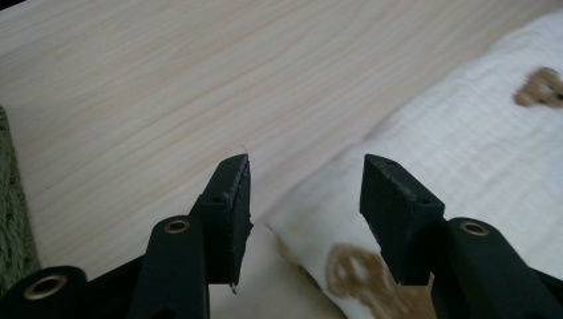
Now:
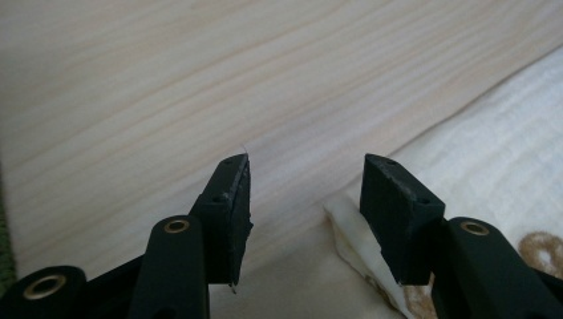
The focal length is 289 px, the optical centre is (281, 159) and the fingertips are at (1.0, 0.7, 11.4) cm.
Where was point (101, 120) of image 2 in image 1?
[101, 154]
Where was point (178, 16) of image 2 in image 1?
[160, 67]
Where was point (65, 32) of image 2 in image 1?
[70, 87]
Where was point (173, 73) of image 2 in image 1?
[158, 112]
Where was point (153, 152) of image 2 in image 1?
[145, 175]
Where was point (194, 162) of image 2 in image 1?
[181, 178]
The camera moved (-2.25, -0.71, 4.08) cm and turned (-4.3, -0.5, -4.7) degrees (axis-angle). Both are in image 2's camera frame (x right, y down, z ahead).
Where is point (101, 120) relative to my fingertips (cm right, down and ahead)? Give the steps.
In image 1: (101, 154)
Lens distortion: small
Without the rotation = (101, 154) rotated by (4.3, 0.5, 4.7) degrees = (105, 118)
Parallax in x = 105 − 101 = 4 px, too small to triangulate
Depth by eye ≈ 14.8 cm
Right of the camera = (x − centre x) × depth ÷ focal length = (101 − 281) × 14.8 ÷ 289 = -9.2 cm
Down from the camera = (y − centre y) × depth ÷ focal length = (120 − 159) × 14.8 ÷ 289 = -2.0 cm
Offset = (right, down, depth) − fingertips = (-9.2, -2.0, 14.8) − (1.0, 0.7, 11.4) = (-10.2, -2.7, 3.4) cm
Between the fingers? no
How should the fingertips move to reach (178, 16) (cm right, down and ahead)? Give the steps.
In image 1: (160, 67)
Lens distortion: small
Without the rotation = (160, 67) rotated by (4.3, 0.5, 4.7) degrees = (169, 33)
Parallax in y = 33 − 16 = 17 px
Pixels from centre = 33 − 159 = -126 px
Depth = (focal length × move down − pixels from centre × move ahead) ÷ parallax = (289 × (-0.71) − (-126) × 4.08) ÷ 17 = (-205.19 − (-514.08)) ÷ 17 = 308.89 ÷ 17 = 18.2 cm
Right of the camera = (x − centre x) × depth ÷ focal length = (178 − 281) × 18.2 ÷ 289 = -6.5 cm
Down from the camera = (y − centre y) × depth ÷ focal length = (16 − 159) × 18.2 ÷ 289 = -9.0 cm
Offset = (right, down, depth) − fingertips = (-6.5, -9.0, 18.2) − (1.0, 0.7, 11.4) = (-7.5, -9.7, 6.8) cm
Between the fingers? no
